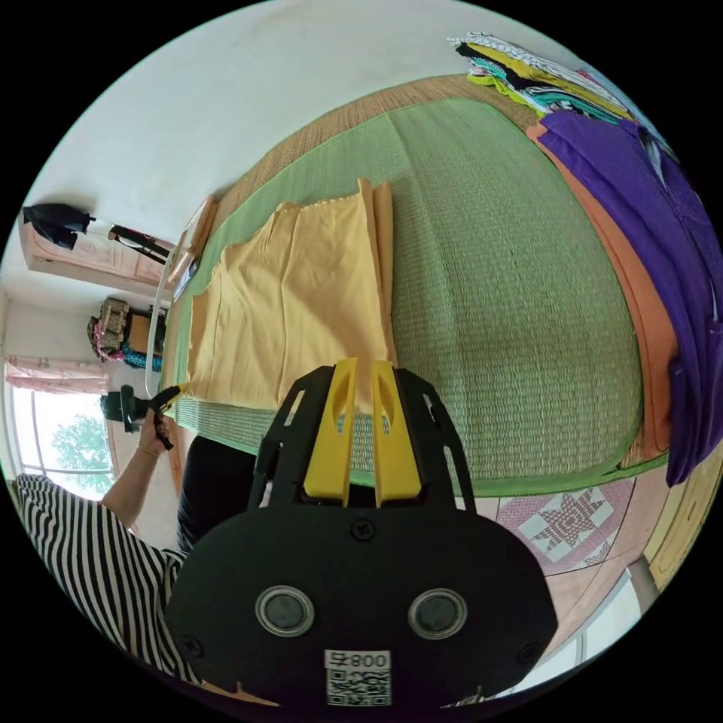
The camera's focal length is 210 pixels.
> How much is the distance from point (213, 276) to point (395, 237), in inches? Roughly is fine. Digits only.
25
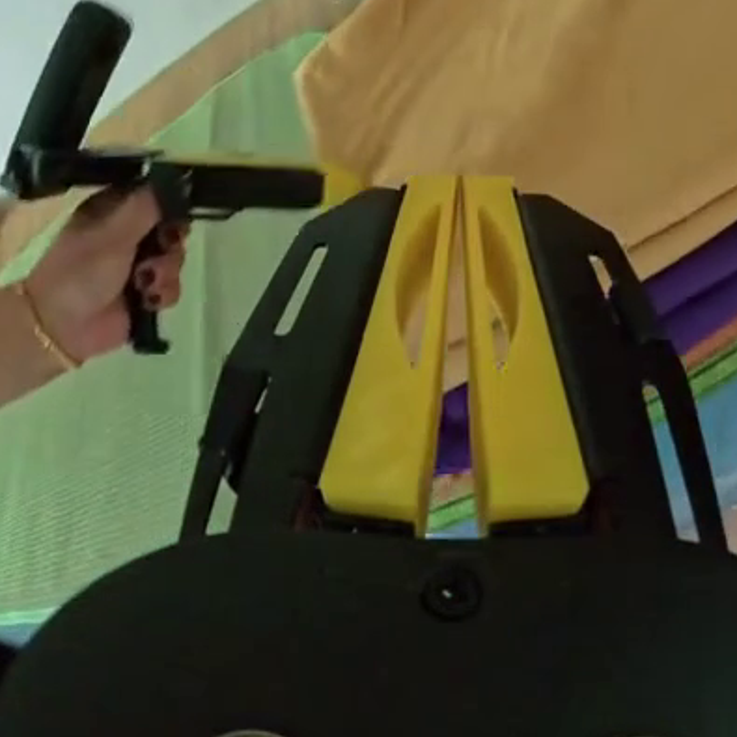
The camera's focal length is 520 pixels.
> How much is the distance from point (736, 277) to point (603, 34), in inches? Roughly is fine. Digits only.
6
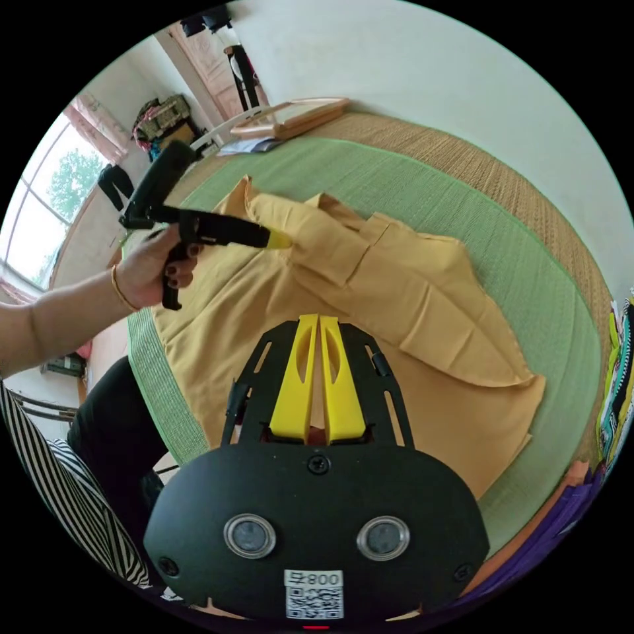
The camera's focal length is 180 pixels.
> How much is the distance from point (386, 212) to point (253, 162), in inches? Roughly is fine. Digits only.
20
